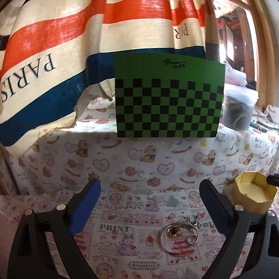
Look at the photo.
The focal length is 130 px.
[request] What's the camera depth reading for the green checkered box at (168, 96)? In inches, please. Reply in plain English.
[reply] About 7.1 inches from the camera.
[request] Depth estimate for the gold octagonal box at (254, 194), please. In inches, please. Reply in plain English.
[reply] Estimated at 8.4 inches.
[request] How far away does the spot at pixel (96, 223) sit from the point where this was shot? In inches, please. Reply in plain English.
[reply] Estimated at 7.7 inches.
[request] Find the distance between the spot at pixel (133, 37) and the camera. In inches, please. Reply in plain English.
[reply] It's about 9.0 inches away.
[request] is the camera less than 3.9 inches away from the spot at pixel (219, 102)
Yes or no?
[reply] no
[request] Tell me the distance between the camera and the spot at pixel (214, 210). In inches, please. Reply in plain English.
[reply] It's roughly 2.8 inches from the lens.
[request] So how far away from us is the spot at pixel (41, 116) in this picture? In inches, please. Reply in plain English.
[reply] I'd say 7.7 inches.
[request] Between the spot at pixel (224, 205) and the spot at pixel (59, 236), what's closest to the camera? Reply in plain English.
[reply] The spot at pixel (59, 236) is closest.
